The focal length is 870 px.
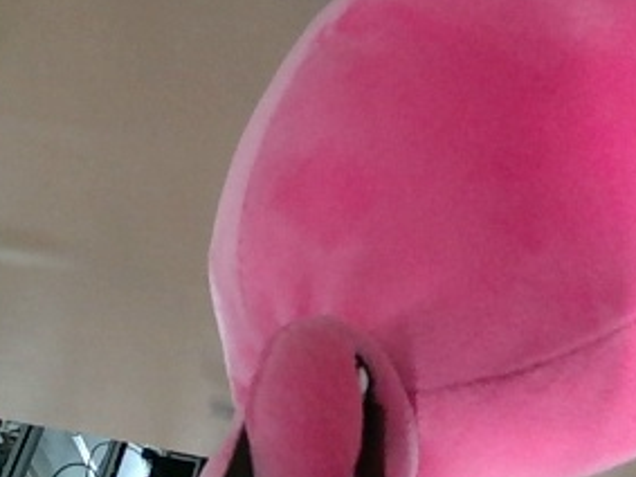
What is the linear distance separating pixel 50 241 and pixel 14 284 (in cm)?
13.8

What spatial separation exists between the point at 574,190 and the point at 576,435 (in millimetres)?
47

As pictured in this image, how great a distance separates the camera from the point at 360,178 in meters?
0.17

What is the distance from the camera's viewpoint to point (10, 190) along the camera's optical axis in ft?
3.00

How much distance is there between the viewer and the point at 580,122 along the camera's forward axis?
17.1 cm

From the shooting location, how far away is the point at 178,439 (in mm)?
1460

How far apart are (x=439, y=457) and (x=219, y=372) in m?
1.06

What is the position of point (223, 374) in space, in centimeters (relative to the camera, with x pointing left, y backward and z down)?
(12.5, -120.2, 18.0)

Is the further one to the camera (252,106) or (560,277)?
(252,106)

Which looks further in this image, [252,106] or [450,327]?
[252,106]

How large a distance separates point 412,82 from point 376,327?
0.05 m

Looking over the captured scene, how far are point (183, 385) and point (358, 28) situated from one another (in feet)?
3.68

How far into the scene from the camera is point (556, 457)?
6.59 inches

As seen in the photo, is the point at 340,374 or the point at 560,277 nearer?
the point at 340,374

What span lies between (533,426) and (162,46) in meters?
0.58

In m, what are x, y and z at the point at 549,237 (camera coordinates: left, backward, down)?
(-0.044, -0.165, 0.000)

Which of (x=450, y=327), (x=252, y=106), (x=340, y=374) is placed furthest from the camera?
(x=252, y=106)

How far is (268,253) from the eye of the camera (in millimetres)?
165

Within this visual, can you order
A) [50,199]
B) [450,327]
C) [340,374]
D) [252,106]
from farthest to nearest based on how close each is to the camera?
[50,199], [252,106], [450,327], [340,374]

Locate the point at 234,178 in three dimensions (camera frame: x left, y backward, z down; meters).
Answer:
(0.017, -0.178, -0.012)

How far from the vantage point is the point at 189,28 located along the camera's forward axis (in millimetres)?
669

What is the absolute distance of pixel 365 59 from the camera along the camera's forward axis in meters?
0.18

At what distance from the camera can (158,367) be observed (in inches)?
48.12
